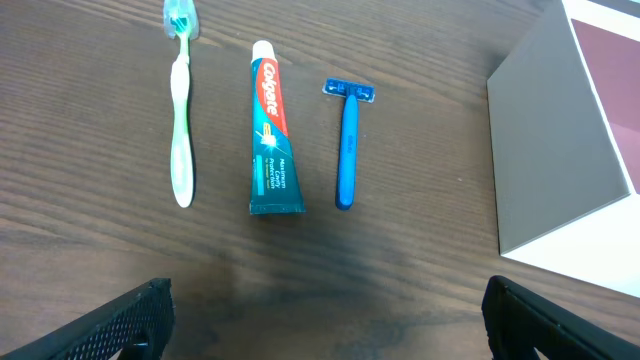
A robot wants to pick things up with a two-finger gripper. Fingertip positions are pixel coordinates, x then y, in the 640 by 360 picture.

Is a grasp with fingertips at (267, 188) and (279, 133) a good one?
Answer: No

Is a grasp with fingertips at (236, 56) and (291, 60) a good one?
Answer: No

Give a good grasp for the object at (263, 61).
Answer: [[238, 121], [298, 122]]

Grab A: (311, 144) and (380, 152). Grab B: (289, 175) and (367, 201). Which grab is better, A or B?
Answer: A

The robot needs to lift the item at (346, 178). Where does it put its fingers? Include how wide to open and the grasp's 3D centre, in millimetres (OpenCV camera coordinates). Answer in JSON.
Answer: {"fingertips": [[324, 146], [367, 155]], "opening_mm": 33, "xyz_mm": [18, -22, 240]}

